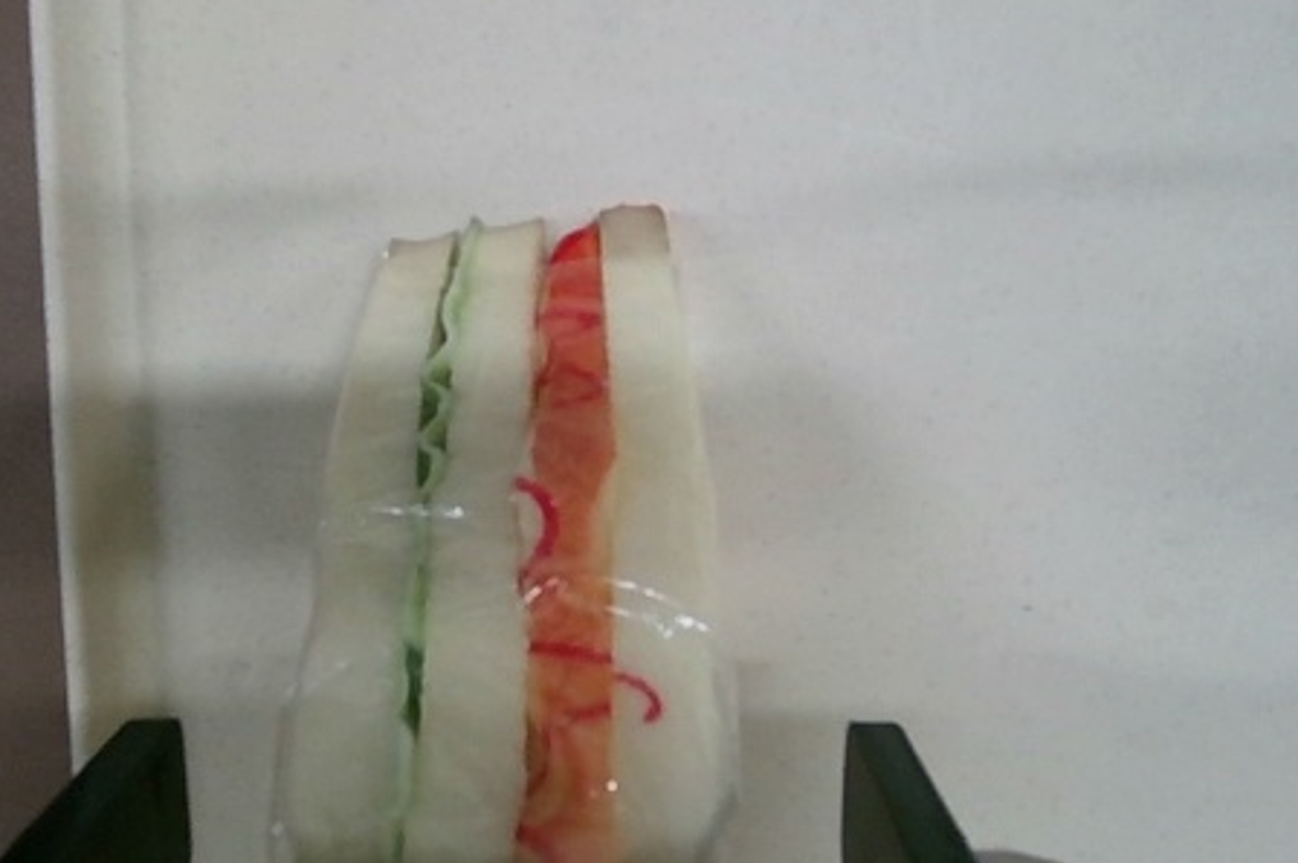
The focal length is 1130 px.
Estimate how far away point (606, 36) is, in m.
0.19
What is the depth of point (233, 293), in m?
0.19
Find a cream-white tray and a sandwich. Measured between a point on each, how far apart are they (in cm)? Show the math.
Cream-white tray: at (1064, 186), depth ≈ 18.9 cm
Sandwich: at (514, 534), depth ≈ 14.6 cm
Offset in the image plane ≈ 10.4 cm
Depth offset = 18.9 - 14.6 = 4.3 cm
Straight-line distance = √(offset in the image plane² + depth offset²) = √(10.4² + 4.3²) = 11.3 cm
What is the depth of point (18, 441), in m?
0.20
